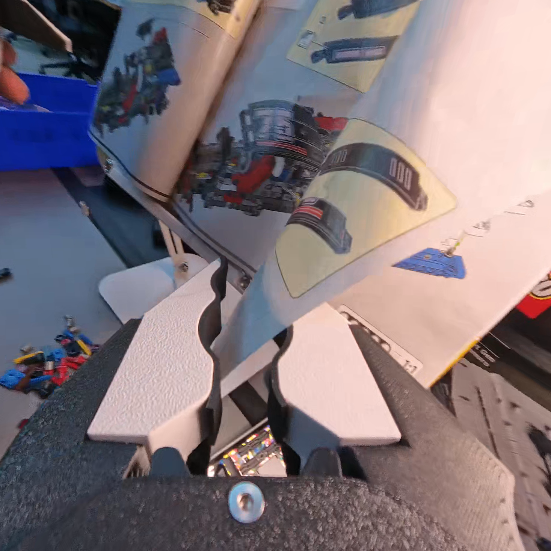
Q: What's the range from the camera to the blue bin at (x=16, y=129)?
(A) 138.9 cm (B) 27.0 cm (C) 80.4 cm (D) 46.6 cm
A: (D) 46.6 cm
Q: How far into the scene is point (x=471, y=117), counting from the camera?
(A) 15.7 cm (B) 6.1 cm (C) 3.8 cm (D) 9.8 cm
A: (D) 9.8 cm
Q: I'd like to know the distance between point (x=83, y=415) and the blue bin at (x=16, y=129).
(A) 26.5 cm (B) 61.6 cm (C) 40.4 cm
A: (B) 61.6 cm
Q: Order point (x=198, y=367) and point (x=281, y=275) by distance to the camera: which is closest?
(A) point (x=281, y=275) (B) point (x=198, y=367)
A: (B) point (x=198, y=367)
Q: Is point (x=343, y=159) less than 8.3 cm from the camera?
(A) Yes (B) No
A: (B) No
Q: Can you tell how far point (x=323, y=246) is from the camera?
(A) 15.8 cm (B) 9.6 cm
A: (B) 9.6 cm
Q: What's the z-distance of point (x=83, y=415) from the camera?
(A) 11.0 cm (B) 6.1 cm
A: (B) 6.1 cm
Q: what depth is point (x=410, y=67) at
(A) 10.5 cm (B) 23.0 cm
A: (A) 10.5 cm
